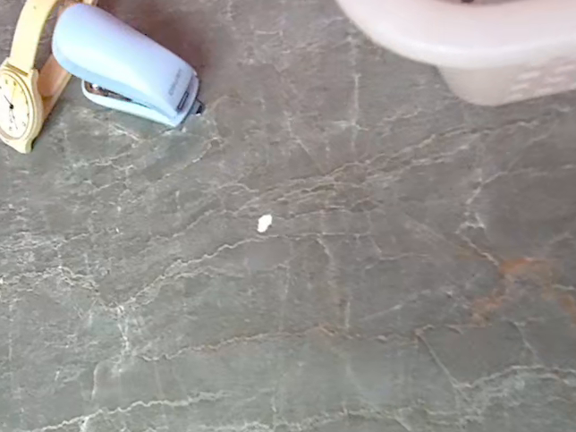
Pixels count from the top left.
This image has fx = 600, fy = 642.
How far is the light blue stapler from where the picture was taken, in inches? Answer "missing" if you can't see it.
9.4

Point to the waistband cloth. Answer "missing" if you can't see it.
missing

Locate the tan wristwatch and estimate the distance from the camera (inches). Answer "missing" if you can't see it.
(x=23, y=76), 10.4 inches

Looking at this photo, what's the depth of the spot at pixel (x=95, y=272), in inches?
10.1

